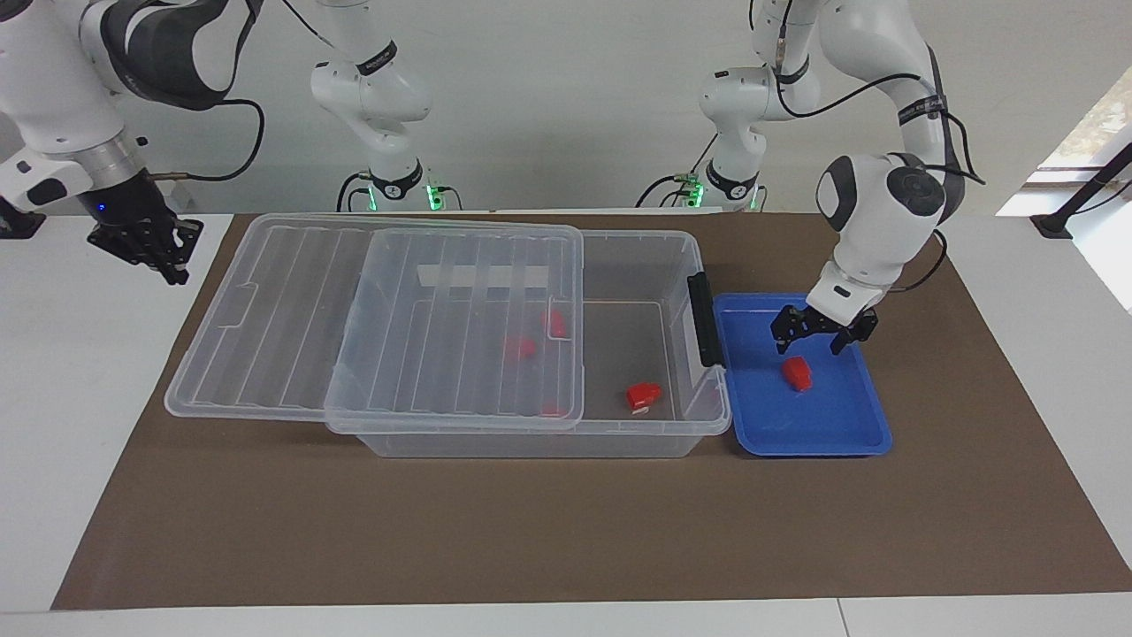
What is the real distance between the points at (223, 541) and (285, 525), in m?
0.088
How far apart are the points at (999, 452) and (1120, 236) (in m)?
2.269
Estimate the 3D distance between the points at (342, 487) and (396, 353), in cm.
25.0
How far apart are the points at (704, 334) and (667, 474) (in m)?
0.242
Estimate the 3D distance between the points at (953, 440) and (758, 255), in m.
0.493
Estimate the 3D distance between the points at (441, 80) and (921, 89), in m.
1.304
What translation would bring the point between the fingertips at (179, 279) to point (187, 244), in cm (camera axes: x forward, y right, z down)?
-5.8, 5.2, -4.0
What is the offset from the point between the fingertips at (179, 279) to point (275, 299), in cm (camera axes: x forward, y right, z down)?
11.9, 6.9, 2.4
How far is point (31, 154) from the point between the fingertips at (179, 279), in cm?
22.2
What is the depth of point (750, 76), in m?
1.110
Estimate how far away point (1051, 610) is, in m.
0.793
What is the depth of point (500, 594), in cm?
78.8
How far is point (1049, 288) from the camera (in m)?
1.159
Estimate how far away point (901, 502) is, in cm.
87.9
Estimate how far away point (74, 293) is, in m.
1.082
